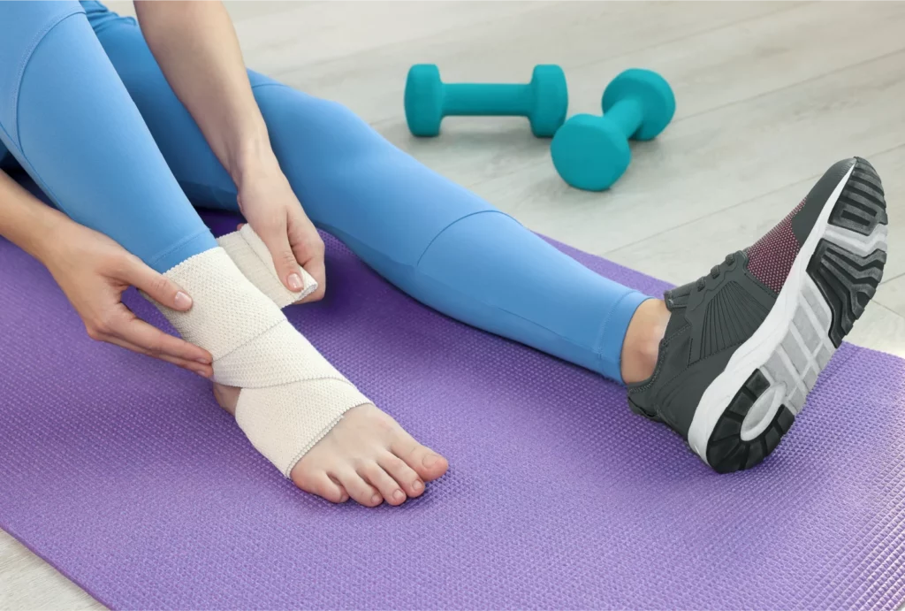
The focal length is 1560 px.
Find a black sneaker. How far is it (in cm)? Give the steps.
Pixel: (769, 323)
Opposite edges: (682, 434), (878, 177)
Apparent size = √((878 − 682)² + (434 − 177)²) = 323 px
Physical size ≈ 24.4 cm
Depth = focal length × physical size ÷ apparent size = 1560 × 24.4 ÷ 323 = 117.8 cm
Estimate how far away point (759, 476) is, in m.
1.214
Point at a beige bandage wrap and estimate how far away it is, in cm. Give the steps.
Pixel: (260, 359)
Opposite edges: (187, 260), (319, 439)
Apparent size = √((319 − 187)² + (439 − 260)²) = 222 px
Physical size ≈ 17.4 cm
Depth = focal length × physical size ÷ apparent size = 1560 × 17.4 ÷ 222 = 122.3 cm
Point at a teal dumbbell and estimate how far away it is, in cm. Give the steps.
Pixel: (485, 100)
Opposite edges: (406, 100), (566, 100)
Apparent size = 566 − 406 = 160 px
Physical size ≈ 18.2 cm
Depth = focal length × physical size ÷ apparent size = 1560 × 18.2 ÷ 160 = 177.4 cm
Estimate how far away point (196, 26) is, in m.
1.373
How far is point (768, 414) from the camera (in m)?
1.181
